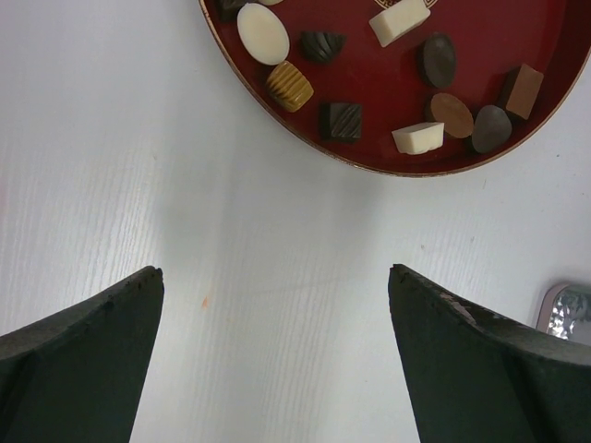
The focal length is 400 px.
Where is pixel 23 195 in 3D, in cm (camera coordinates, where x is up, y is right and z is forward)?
(1.6, -16.8, 23.8)

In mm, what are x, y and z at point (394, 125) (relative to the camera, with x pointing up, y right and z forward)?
(69, 71, 290)

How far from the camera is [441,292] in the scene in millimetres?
115

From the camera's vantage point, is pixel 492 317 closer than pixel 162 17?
Yes

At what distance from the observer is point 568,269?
34.3cm

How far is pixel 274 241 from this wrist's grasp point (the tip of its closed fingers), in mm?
130

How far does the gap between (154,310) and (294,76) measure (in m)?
0.171

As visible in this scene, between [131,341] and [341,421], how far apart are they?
0.237 m

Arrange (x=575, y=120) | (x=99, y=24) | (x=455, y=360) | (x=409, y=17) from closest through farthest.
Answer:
(x=455, y=360) < (x=99, y=24) < (x=409, y=17) < (x=575, y=120)

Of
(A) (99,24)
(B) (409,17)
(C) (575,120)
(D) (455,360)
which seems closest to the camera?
(D) (455,360)

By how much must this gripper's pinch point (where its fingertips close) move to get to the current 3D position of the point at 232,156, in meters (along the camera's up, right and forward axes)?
(0.063, -0.035, 0.118)

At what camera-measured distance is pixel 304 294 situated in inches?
11.33

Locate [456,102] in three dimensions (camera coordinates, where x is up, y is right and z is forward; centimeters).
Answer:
(8.3, 11.3, 28.4)

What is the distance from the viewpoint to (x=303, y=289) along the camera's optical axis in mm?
287

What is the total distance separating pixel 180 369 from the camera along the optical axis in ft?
0.885

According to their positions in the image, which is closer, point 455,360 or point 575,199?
point 455,360

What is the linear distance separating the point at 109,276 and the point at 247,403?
13.2 cm

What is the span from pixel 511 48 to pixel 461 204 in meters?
0.125

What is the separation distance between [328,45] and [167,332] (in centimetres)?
21.6

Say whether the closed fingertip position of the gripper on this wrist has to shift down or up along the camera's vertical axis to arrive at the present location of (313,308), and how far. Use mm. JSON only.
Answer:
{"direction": "down", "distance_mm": 44}

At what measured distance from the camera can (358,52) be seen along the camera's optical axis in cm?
27.9

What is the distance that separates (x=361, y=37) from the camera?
279mm

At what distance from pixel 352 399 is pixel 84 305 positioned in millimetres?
254

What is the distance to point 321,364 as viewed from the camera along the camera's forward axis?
29.5 cm

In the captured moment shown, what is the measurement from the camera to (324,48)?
0.831ft

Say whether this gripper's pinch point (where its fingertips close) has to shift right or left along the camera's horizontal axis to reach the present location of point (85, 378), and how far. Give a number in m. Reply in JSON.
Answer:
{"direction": "left", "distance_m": 0.039}

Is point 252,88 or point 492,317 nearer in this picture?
point 492,317
